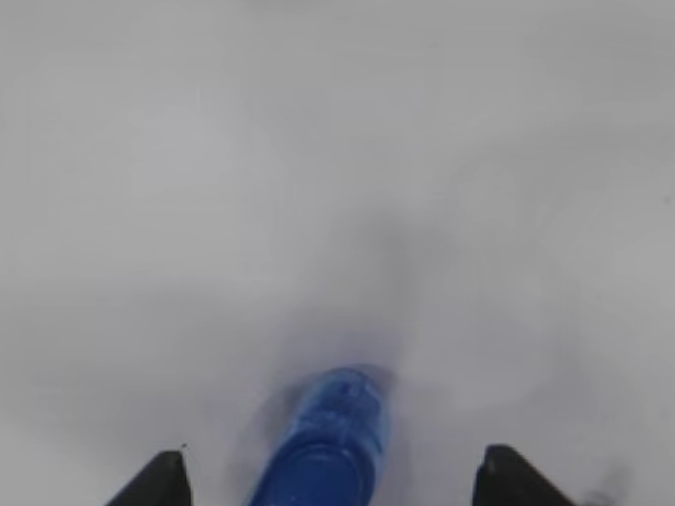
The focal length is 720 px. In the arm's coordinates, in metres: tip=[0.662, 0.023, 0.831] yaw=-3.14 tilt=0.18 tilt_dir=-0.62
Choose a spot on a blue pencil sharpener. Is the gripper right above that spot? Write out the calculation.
Blue pencil sharpener: pixel (317, 473)
Going straight down, the gripper lands at: (329, 458)
Gap right in the picture ≈ -0.001 m
Gap up in the picture ≈ -0.002 m
Picture right, in the arm's axes = (cos(yaw), sin(yaw)) = (cos(-3.14), sin(-3.14)) = (-1.000, -0.002)
Picture up, in the arm's axes = (-sin(yaw), cos(yaw)) = (0.002, -1.000)
Move = gap right × picture right + gap up × picture up = -0.001 × (-1.000, -0.002) + (-0.002) × (0.002, -1.000) = (0.001, 0.002) m
Target = tip + move = (0.662, 0.023) + (0.001, 0.002) = (0.663, 0.025) m
Distance to move = √(0.001² + 0.002²) = 0.002 m
Lined up (within 0.02 m)? 0.002 < 0.02, so yes
